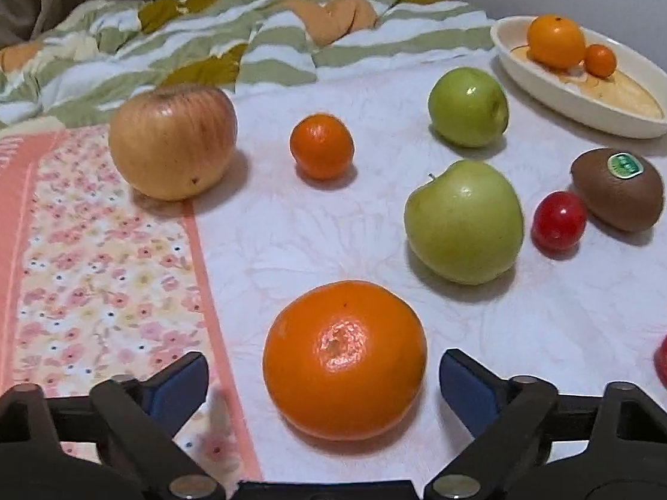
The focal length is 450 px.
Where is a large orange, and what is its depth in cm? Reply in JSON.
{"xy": [343, 362], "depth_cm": 13.4}
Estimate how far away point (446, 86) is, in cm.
25.4
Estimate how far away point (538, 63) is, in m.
0.361
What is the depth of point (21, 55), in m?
0.768
